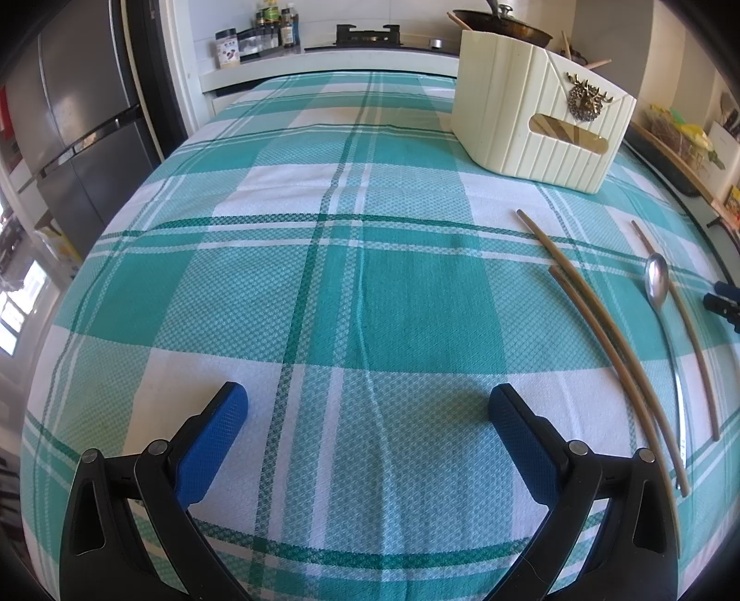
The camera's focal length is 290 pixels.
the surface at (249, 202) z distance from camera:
18.1cm.
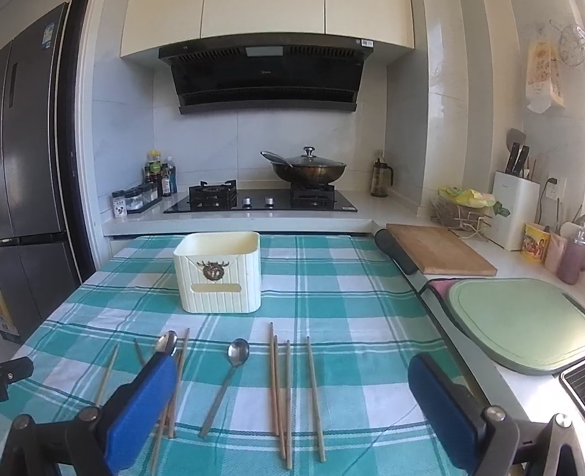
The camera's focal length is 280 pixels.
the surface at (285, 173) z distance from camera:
111.8cm.
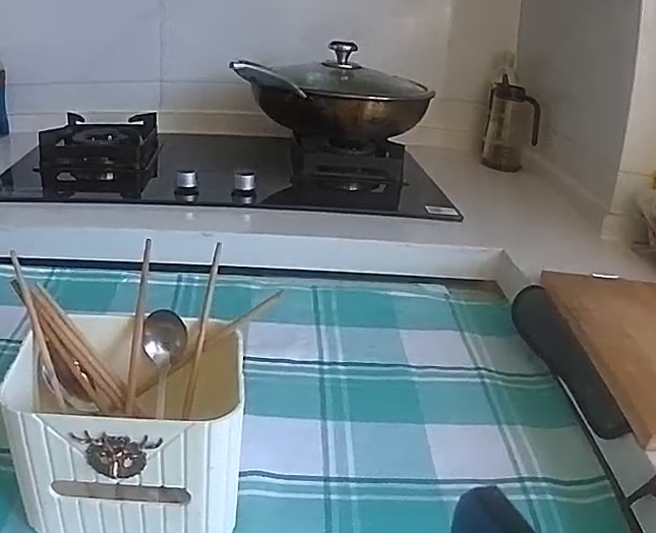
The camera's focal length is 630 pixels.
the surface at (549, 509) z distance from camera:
48.8cm.
